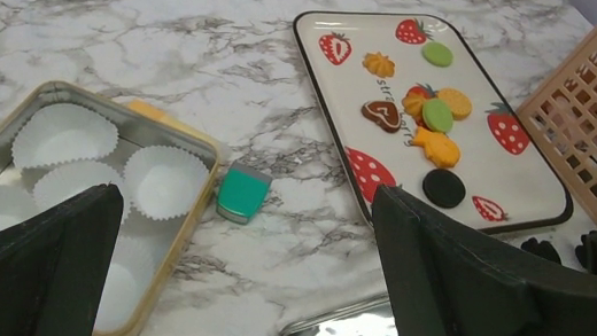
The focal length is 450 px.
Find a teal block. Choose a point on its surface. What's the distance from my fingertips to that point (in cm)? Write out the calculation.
Where the fingertips would meet: pixel (245, 196), depth: about 14.9 cm
Teal block: pixel (242, 194), depth: about 42.5 cm
Ahead = object depth - fingertip depth = 42.5 - 14.9 = 27.6 cm
Right of the fingertips: about -1.5 cm
Down from the fingertips: about 3.3 cm
Distance = sqrt(ahead^2 + right^2 + down^2) = sqrt(27.6^2 + (-1.5)^2 + 3.3^2) = 27.8 cm
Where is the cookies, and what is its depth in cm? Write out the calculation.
Position in the image: (434, 118)
Edges: (424, 103), (450, 129)
Size in the image = sqrt((450 - 424)^2 + (129 - 103)^2) = 37 px
Actual size: about 4.5 cm
Distance = focal length * actual size / size in the image = 450 * 4.5 / 37 = 54.7 cm
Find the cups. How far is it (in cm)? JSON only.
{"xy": [67, 134], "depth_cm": 43.3}
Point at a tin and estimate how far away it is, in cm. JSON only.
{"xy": [170, 127], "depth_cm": 42.3}
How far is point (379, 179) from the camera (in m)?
0.489
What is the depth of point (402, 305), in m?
0.121
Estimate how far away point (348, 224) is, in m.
0.451
